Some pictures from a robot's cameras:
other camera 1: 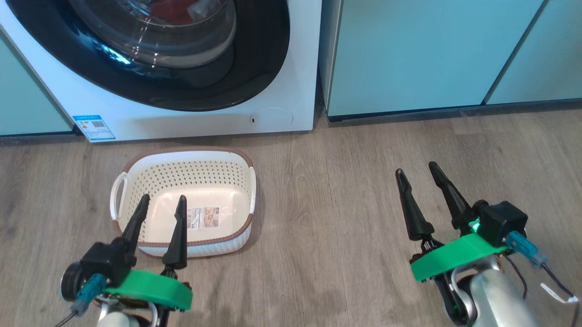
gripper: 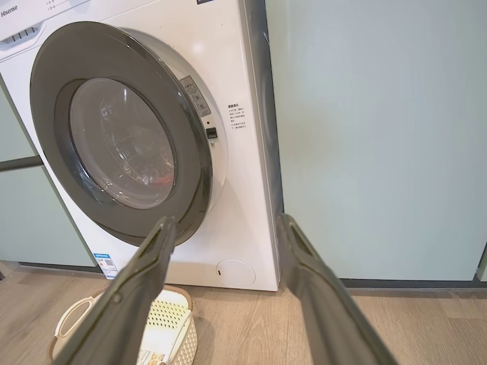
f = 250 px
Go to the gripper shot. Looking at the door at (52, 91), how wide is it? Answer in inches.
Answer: 20.3 inches
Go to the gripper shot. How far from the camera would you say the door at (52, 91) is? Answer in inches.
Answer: 21.8 inches
